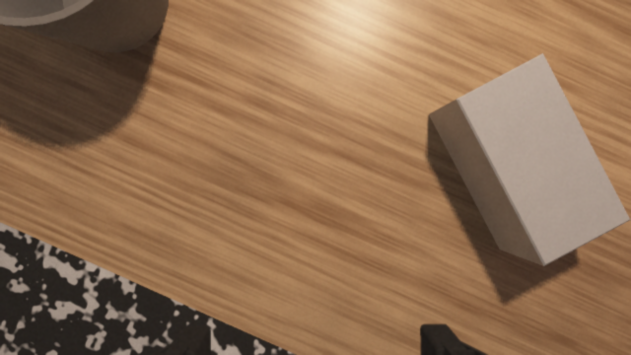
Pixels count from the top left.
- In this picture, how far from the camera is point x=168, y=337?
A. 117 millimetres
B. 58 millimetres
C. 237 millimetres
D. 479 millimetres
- C
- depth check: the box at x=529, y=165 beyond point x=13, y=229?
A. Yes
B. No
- B
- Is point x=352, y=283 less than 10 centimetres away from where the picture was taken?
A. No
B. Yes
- A
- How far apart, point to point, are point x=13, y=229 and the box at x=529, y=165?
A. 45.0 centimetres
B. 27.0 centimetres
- B
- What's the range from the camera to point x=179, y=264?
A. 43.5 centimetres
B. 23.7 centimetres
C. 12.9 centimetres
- B
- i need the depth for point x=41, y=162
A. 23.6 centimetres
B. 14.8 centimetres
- A
